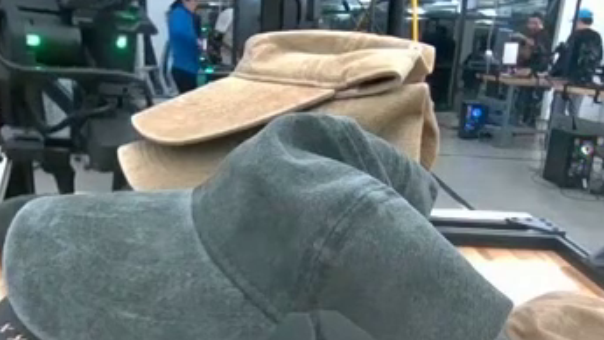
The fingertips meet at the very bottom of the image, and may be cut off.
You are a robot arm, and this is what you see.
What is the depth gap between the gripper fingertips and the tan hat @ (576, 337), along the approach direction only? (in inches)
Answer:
9.8 in
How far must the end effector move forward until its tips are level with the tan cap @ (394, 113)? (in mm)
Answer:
211 mm
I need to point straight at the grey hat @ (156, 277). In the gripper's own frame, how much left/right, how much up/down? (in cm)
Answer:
5.1 cm left; 3.3 cm down
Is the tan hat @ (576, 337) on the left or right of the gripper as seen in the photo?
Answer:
Right
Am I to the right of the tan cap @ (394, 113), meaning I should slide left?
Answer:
No
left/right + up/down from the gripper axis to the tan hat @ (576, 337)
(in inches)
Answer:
8.2 in right; 5.8 in down
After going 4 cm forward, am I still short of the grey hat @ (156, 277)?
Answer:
Yes
